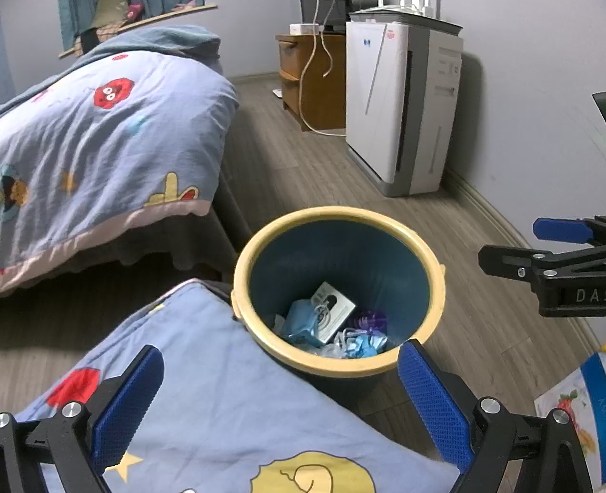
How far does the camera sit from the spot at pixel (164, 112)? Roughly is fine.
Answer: Around 0.34 metres.
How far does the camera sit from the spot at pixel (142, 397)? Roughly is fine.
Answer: Around 0.08 metres.
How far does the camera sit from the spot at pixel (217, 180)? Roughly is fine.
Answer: Around 0.38 metres.
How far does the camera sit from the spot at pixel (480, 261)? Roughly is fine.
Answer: Around 0.16 metres.
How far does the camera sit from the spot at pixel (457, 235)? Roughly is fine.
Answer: Around 0.80 metres.
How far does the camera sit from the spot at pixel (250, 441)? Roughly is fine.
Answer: Around 0.23 metres.
